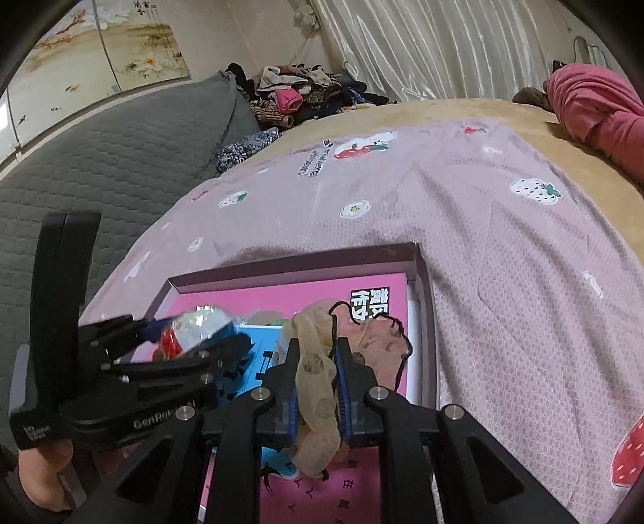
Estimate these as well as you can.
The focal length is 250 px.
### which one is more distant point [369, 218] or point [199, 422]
point [369, 218]

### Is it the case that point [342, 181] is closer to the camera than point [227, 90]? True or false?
true

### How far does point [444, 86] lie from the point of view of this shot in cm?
142.1 centimetres

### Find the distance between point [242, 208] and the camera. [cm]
41.0 centimetres

